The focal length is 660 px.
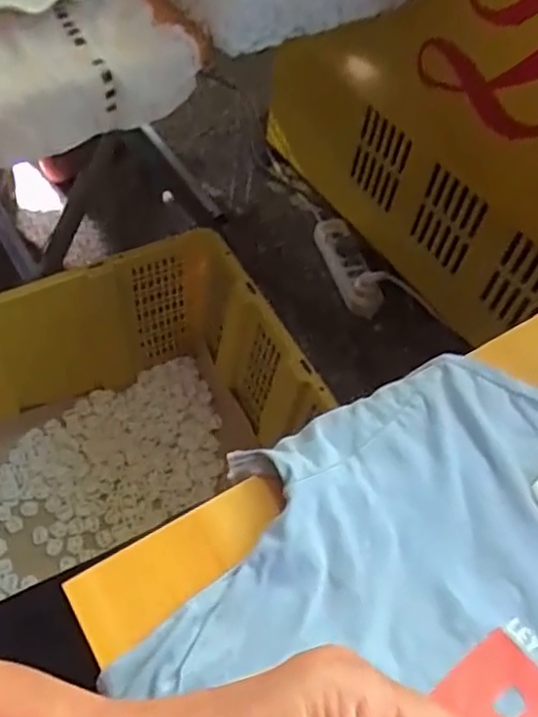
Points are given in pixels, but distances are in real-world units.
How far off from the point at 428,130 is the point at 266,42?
36.5cm

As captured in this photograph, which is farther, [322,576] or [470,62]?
[470,62]

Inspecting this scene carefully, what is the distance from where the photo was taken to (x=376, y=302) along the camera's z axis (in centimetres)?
104.3

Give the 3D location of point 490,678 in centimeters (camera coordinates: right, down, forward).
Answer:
(9.2, 13.4, 28.9)

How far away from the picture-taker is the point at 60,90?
1.784 ft

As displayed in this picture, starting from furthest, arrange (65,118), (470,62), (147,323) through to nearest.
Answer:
(147,323) > (470,62) > (65,118)

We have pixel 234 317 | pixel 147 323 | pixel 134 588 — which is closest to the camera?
pixel 134 588

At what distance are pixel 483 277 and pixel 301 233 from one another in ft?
1.061

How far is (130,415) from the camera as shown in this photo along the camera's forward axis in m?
0.900

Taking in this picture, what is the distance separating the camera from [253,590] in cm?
29.6

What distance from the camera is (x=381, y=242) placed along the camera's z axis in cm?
110.8

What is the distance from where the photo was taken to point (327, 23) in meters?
0.627

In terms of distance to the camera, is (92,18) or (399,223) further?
(399,223)

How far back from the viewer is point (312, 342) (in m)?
1.070

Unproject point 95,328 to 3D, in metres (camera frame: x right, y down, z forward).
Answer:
(-0.229, -0.040, 0.861)

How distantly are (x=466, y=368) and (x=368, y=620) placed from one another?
143 mm

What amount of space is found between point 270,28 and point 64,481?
1.937 feet

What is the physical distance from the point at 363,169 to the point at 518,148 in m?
0.304

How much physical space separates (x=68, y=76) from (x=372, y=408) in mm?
399

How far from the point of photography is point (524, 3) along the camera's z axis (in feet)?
2.086

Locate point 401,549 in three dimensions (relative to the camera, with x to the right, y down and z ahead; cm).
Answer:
(6.0, 8.7, 31.3)

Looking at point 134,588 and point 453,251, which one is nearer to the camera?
point 134,588

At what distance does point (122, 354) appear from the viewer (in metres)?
0.913
